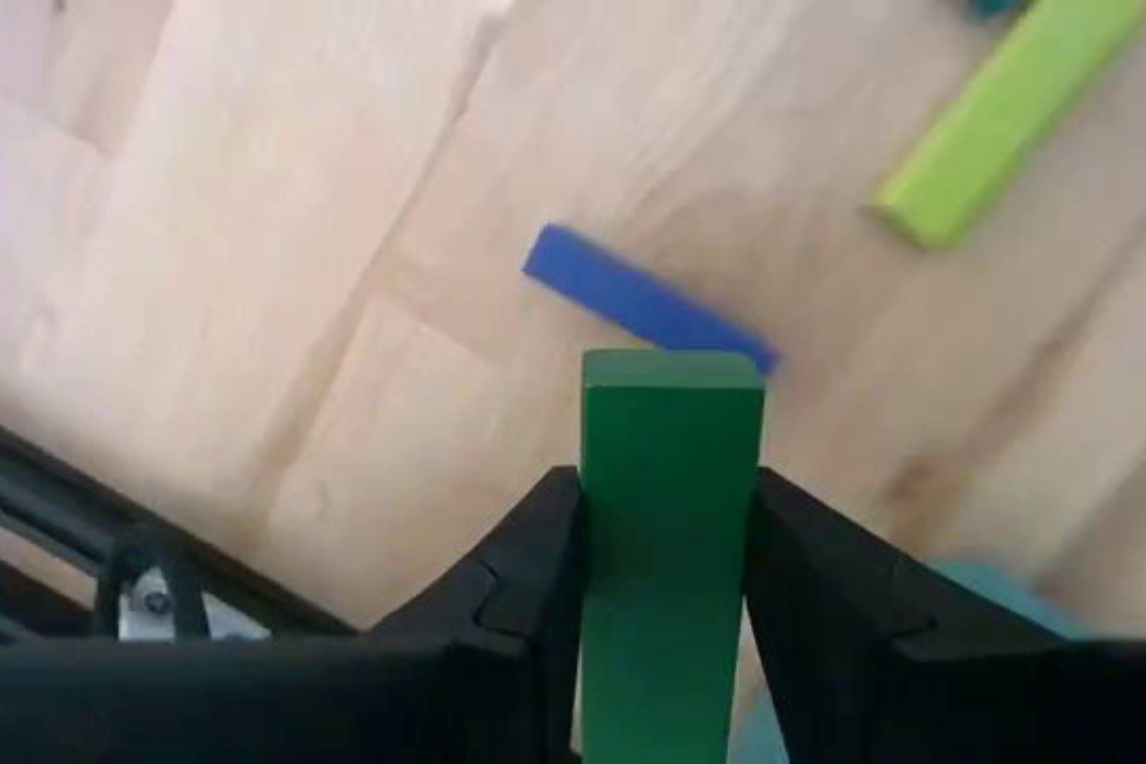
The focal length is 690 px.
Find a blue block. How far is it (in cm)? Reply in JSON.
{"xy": [616, 289], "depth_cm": 19.4}
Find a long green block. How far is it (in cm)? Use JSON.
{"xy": [1068, 35], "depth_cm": 17.4}
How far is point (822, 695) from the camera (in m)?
0.073
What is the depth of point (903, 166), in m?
0.195
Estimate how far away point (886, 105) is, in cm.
19.5
